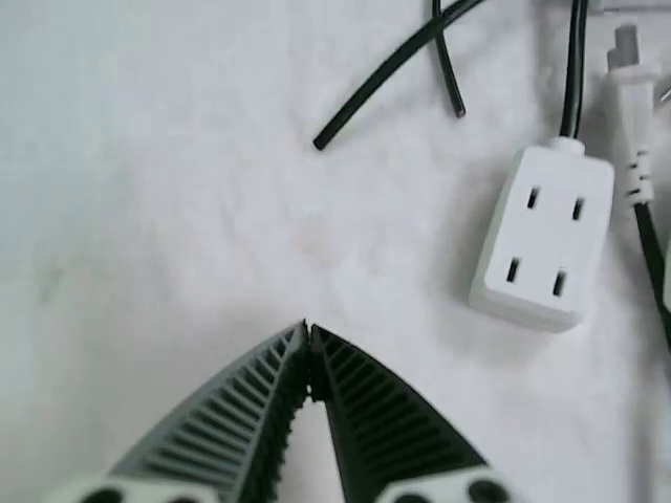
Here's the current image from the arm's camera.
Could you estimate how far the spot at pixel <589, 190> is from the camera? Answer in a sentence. Looking through the camera, the spot at pixel <589, 190> is about 12.1 centimeters away.
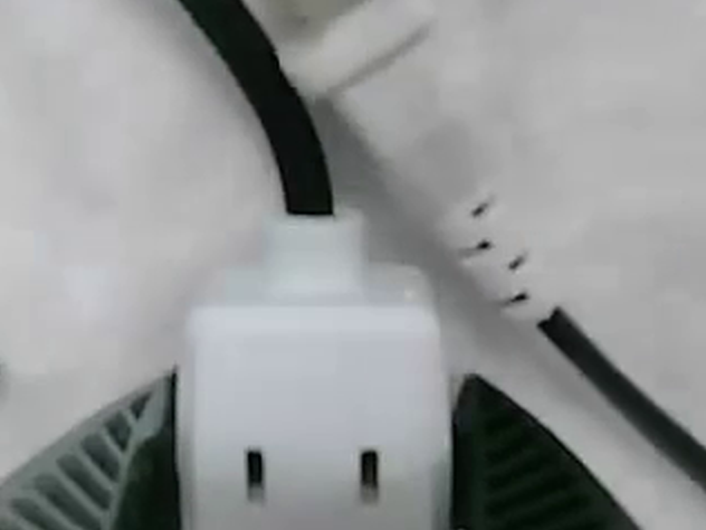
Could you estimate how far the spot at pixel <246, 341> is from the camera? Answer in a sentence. Looking through the camera, the spot at pixel <246, 341> is about 10.0 centimeters away.
